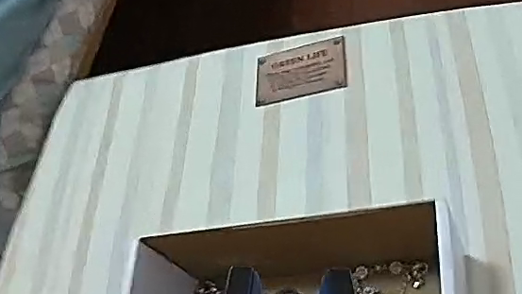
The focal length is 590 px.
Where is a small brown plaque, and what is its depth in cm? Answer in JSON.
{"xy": [311, 68], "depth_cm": 44.7}
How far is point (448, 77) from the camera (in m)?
0.39
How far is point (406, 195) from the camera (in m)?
0.36
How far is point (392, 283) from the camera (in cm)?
32.7
